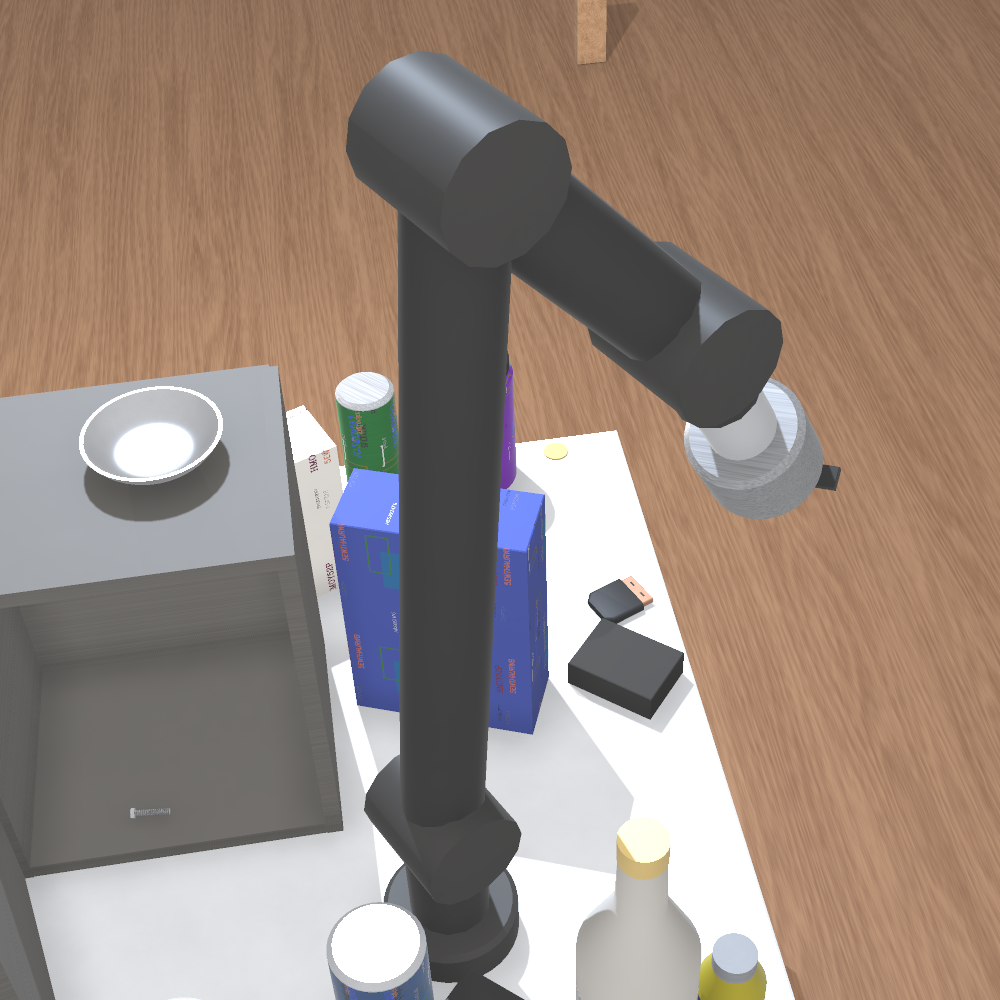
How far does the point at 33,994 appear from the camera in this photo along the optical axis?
102.5cm

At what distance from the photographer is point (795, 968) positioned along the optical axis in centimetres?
193.1

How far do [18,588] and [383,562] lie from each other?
0.288m

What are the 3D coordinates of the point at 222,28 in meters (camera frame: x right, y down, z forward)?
(-0.635, -1.079, 3.682)

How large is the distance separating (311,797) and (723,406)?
54.3cm

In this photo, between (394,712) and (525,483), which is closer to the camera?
(394,712)

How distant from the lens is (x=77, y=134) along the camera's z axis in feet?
11.056

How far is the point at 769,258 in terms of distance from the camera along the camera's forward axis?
2968mm

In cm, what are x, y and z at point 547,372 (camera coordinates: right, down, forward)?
(8.1, -21.8, 275.4)

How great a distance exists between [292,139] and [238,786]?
2.273 meters

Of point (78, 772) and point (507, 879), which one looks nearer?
point (507, 879)

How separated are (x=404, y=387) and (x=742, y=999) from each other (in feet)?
1.610

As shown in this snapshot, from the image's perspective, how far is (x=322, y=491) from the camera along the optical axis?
4.487 ft

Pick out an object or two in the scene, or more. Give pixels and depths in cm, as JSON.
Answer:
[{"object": "bolt", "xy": [148, 812], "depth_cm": 126.2}, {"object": "box", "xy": [626, 668], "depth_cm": 133.8}]

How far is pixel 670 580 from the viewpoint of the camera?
7.857ft

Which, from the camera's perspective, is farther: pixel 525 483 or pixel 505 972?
pixel 525 483

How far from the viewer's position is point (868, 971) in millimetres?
1925

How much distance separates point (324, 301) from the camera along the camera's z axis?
9.584 ft
